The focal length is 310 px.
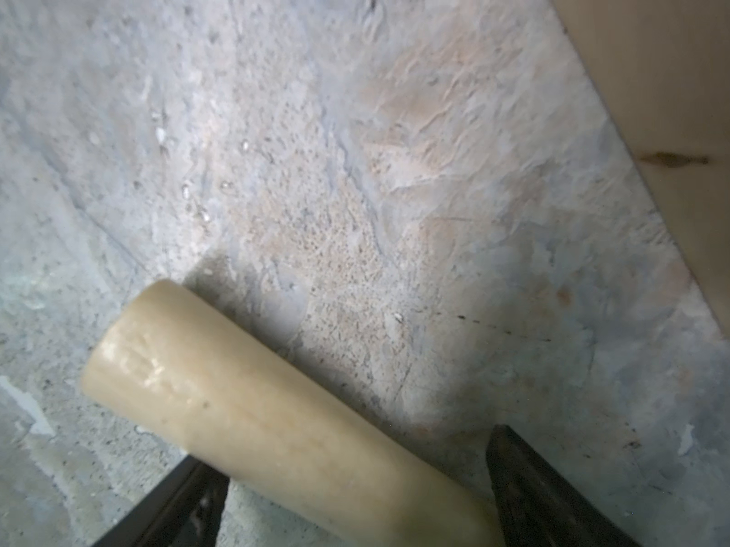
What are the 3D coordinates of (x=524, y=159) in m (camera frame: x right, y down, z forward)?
(0.039, -0.026, 0.077)

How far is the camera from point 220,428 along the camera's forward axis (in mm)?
66

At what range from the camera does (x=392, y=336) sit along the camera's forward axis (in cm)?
8.8

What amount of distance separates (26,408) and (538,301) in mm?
157

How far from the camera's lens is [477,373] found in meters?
0.09

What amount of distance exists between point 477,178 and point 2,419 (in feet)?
0.52

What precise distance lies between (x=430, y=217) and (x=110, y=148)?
0.08m

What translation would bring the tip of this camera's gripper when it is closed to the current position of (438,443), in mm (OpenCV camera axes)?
(26, 0, 3)

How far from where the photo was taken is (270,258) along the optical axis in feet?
0.27

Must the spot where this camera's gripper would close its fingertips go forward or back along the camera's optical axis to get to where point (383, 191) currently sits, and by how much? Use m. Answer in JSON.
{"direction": "back", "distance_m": 0.018}

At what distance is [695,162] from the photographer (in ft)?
0.21

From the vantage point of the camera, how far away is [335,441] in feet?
0.24

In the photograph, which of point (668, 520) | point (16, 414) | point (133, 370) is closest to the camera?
point (133, 370)

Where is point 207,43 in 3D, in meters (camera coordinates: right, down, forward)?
(-0.036, -0.049, 0.068)

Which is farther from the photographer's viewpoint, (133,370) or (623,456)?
(623,456)

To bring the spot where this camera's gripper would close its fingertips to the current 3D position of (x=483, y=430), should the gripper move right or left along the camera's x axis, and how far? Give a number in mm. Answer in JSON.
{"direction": "right", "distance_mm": 40}

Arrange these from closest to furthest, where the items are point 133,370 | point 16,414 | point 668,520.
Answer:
point 133,370 < point 16,414 < point 668,520

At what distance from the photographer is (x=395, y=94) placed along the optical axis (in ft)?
0.24

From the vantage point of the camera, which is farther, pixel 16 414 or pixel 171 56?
pixel 16 414

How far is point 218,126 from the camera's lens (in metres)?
0.07

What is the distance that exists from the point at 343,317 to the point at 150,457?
0.08m

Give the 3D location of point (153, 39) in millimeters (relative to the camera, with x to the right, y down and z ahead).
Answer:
(-48, -49, 67)

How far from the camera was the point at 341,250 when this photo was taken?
0.08 metres

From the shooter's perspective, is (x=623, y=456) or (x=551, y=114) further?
(x=623, y=456)

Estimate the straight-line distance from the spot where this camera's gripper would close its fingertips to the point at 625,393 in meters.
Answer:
0.08

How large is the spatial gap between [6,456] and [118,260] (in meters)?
0.08

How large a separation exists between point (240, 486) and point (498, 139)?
0.411 feet
